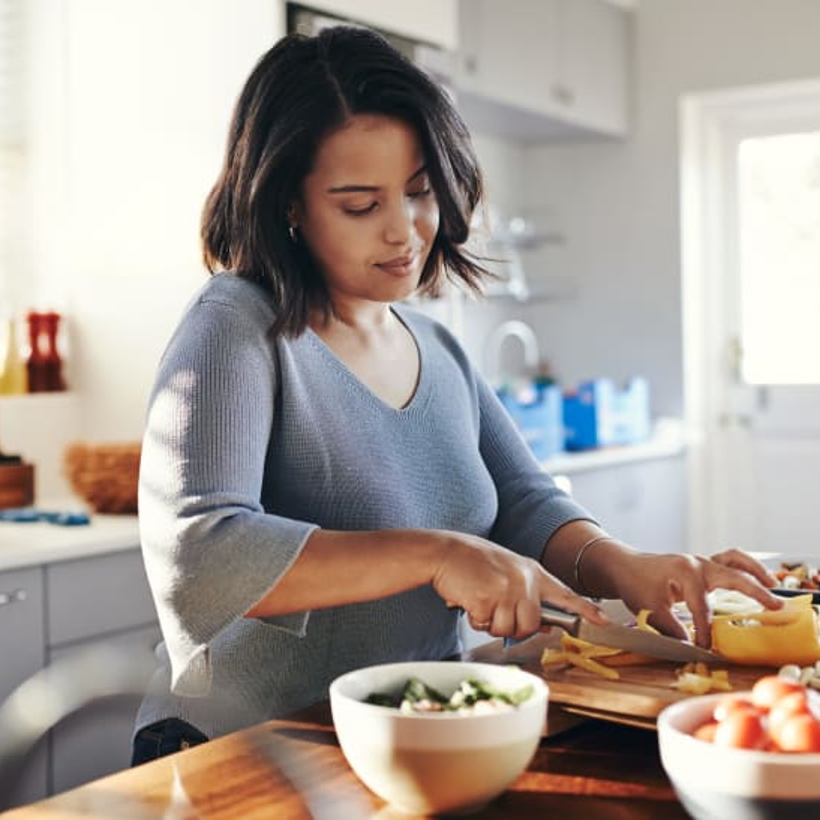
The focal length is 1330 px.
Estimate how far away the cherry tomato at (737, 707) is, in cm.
91.5
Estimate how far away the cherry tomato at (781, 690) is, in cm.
90.6
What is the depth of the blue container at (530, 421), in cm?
403.9
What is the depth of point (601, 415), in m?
4.312
